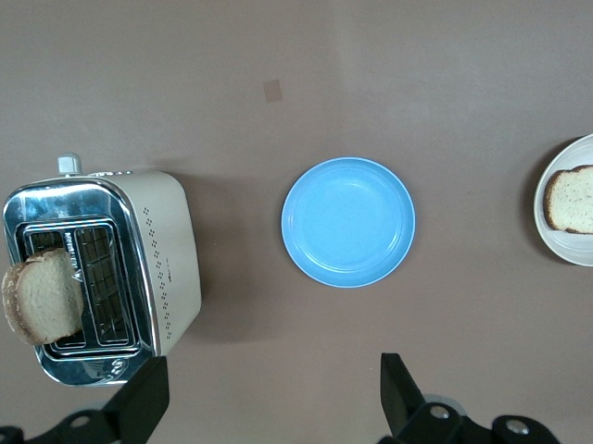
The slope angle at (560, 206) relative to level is 0 deg.
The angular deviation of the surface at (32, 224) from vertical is 85 deg.
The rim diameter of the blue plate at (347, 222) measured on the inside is 7 in.
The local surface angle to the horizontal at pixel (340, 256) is 1 deg.
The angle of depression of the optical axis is 80 deg.
